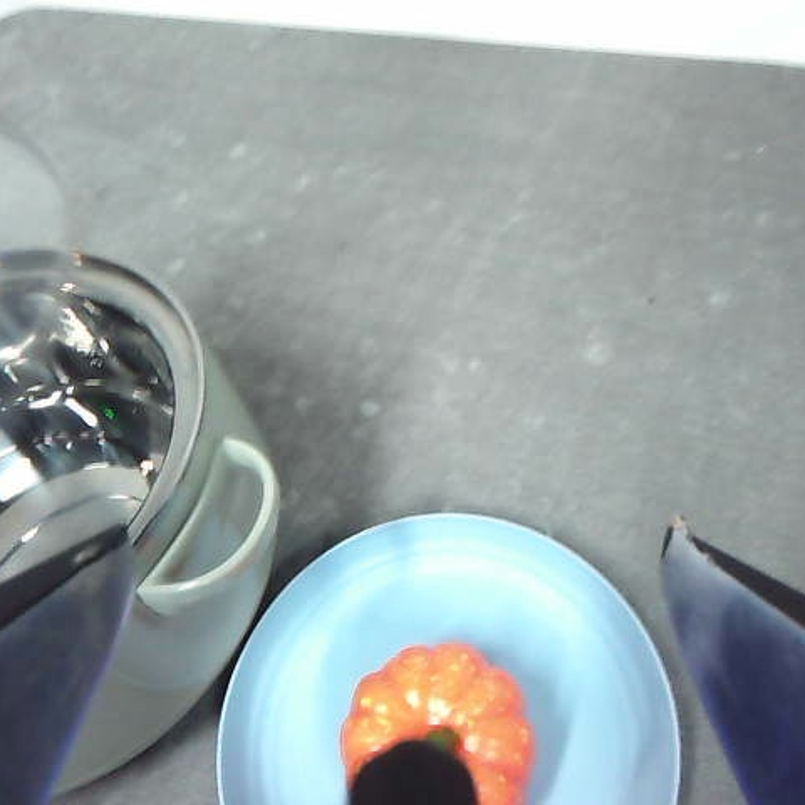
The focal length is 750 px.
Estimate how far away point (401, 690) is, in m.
0.309
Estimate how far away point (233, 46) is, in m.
0.766
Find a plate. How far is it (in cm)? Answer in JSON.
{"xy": [591, 636], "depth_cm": 36.1}
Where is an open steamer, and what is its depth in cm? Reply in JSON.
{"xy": [2, 420], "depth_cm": 42.8}
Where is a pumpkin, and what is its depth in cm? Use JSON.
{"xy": [438, 721], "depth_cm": 30.0}
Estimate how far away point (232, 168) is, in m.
0.641
